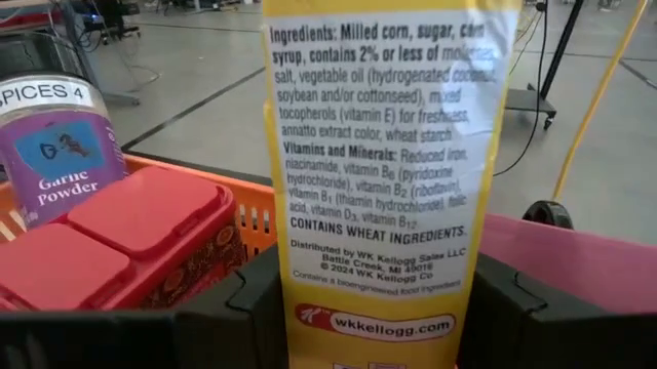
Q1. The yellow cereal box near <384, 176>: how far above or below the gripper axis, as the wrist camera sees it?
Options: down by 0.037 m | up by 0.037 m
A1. up by 0.037 m

